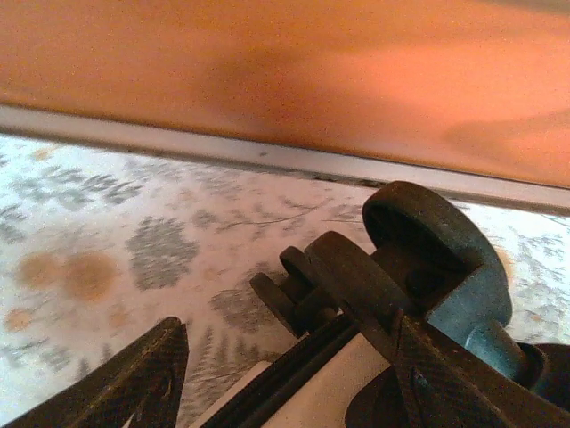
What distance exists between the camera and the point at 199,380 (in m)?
0.269

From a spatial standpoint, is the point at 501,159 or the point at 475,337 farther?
the point at 501,159

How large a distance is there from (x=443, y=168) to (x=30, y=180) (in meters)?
0.382

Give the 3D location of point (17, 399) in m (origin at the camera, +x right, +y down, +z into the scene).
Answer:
(-0.196, 0.136, 0.252)

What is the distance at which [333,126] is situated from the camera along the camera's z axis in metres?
0.301

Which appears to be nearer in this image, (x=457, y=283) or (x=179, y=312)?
(x=457, y=283)

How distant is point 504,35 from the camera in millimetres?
198

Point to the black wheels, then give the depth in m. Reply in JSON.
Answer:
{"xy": [427, 242], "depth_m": 0.102}

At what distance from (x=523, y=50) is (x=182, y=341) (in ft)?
0.803

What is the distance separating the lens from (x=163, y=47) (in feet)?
0.759

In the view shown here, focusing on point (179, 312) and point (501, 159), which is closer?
point (179, 312)

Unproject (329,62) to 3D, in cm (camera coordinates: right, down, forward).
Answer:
(3.0, -10.0, 23.2)

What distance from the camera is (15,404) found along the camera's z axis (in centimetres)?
25.1

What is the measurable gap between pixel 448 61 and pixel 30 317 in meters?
0.354

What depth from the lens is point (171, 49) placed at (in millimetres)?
232

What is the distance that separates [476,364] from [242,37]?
8.50 inches

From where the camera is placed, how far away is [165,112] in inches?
11.98

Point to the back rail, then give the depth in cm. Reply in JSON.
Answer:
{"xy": [268, 156], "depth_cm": 32.9}

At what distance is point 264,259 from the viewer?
0.299 metres
